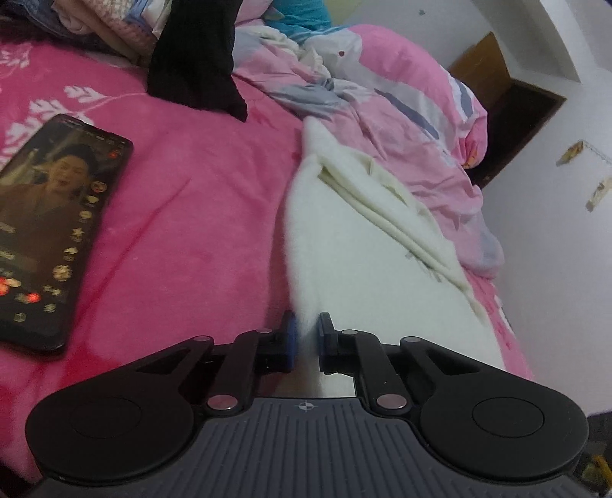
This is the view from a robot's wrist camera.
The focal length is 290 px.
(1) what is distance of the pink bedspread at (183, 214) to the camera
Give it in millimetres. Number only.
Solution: 170
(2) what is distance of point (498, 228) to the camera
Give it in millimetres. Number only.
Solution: 1724
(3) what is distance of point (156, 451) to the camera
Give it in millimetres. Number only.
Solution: 40
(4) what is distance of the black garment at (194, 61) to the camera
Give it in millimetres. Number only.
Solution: 268
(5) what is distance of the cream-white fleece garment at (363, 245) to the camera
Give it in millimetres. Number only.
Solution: 320
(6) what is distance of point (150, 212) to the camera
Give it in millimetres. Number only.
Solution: 152
